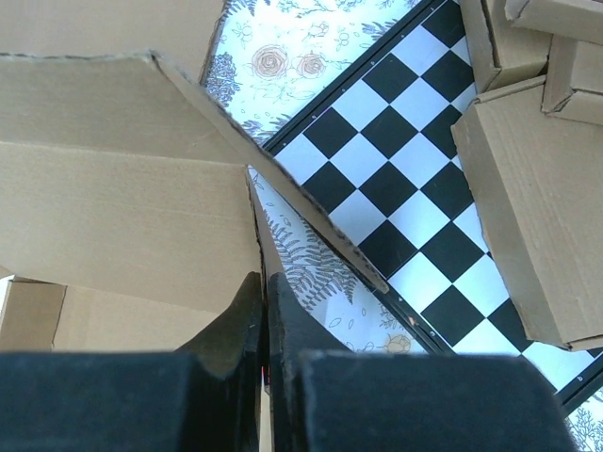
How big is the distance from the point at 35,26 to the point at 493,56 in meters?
0.454

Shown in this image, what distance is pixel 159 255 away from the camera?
20.9 cm

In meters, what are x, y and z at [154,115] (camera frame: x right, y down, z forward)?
(-0.039, -0.029, 0.105)

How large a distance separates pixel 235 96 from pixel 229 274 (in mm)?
244

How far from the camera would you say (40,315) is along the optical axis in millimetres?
351

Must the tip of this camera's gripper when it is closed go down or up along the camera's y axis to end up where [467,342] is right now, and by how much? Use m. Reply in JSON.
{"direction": "down", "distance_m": 0.071}

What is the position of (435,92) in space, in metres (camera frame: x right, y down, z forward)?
(0.114, -0.114, 0.358)

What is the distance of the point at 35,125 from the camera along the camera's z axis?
0.122 meters

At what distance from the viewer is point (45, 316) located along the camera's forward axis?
355mm

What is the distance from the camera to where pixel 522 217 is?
0.287m

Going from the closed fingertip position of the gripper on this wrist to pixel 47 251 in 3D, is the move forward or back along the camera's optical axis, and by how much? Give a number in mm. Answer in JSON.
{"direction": "forward", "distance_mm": 98}

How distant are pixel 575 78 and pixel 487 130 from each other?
56mm

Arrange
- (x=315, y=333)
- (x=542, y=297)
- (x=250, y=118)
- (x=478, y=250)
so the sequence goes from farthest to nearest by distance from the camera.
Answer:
(x=250, y=118) > (x=478, y=250) > (x=542, y=297) > (x=315, y=333)

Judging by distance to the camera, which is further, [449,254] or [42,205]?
[449,254]

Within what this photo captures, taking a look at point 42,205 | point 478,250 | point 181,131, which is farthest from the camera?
point 478,250

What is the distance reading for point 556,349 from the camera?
320 mm

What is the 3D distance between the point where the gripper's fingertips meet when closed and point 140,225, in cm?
6.9

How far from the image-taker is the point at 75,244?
0.224 metres

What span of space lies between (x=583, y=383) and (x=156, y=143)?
34.9cm

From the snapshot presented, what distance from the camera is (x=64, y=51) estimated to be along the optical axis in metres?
0.412

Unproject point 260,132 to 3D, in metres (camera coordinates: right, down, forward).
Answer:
(-0.040, -0.090, 0.389)

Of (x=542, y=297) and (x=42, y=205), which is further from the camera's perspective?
(x=542, y=297)

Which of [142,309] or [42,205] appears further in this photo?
[142,309]

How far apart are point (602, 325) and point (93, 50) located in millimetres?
496

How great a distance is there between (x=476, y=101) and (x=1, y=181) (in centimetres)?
29.8

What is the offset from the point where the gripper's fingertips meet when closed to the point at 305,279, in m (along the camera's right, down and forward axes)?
(0.016, 0.027, 0.215)

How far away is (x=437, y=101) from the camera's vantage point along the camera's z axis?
1.171 feet
